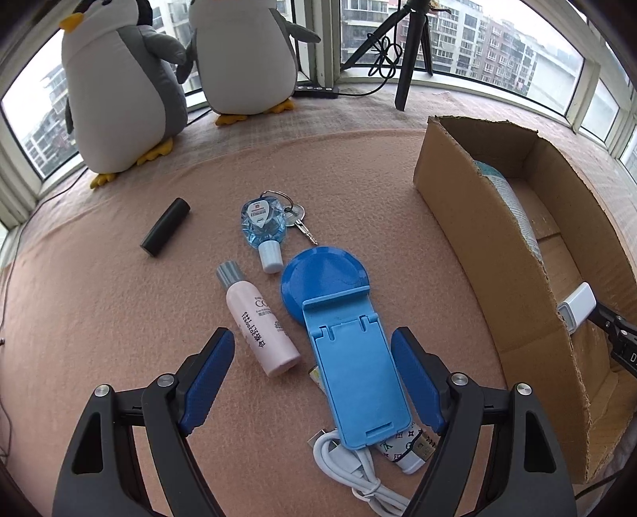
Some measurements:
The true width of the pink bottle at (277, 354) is 1.9 centimeters.
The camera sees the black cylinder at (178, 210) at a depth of 16.9 centimeters.
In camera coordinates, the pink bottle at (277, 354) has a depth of 10.8 centimeters.
